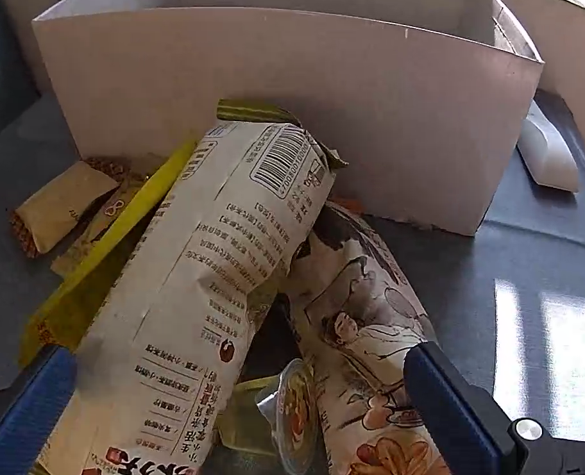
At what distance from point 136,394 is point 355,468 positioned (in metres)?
0.072

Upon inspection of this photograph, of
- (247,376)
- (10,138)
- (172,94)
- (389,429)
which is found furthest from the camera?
(10,138)

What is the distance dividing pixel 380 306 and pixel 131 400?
0.090 meters

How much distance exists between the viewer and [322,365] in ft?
0.478

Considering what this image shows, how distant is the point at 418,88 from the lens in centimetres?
16.6

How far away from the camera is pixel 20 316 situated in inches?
7.16

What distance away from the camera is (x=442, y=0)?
289 millimetres

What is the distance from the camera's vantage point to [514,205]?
252 mm

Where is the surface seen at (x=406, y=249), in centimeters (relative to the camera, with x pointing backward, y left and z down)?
(-22.4, -6.6, 0.7)

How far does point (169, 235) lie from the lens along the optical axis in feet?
0.400

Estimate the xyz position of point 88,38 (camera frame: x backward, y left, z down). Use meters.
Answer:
(-0.179, 0.111, -0.113)

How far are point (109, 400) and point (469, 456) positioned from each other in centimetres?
9.7

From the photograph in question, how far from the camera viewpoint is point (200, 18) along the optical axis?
16.2 cm

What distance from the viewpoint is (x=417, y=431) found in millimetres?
112

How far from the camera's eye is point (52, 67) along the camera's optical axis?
0.200 m

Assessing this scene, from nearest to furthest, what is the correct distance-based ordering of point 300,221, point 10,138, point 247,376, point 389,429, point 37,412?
point 37,412 → point 389,429 → point 300,221 → point 247,376 → point 10,138

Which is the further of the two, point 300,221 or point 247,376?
point 247,376

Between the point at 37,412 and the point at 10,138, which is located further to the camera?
the point at 10,138

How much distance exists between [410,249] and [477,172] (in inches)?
2.36

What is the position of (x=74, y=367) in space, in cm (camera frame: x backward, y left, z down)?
(-9.9, 6.3, 3.9)

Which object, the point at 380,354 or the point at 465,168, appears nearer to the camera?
the point at 380,354

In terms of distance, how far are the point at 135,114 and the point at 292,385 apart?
17.8 centimetres

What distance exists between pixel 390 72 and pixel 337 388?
134 millimetres
